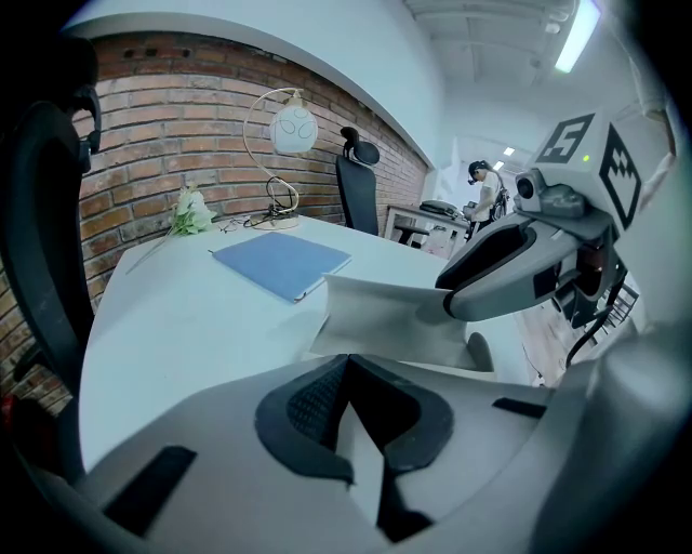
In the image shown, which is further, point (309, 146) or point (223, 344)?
point (309, 146)

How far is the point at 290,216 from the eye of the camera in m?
0.453

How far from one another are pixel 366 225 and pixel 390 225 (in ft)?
2.995

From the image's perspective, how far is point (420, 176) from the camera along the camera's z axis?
216.1 cm

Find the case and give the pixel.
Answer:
[395,315]

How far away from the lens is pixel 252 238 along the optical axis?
0.350m

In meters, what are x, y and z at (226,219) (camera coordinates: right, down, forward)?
(-0.474, -0.223, 0.523)

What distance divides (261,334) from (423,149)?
90.09 inches

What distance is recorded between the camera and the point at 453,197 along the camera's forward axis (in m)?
3.550

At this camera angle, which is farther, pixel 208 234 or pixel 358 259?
pixel 208 234

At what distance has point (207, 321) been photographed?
136 mm

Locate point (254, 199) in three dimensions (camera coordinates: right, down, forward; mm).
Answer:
(-395, -322, 586)

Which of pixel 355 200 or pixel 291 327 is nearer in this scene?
pixel 291 327

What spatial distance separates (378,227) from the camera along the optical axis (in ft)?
5.442

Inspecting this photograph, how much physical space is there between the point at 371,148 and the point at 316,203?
0.464 m

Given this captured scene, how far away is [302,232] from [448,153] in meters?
3.126

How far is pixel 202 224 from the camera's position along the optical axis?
1.161 ft

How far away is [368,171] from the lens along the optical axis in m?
0.906
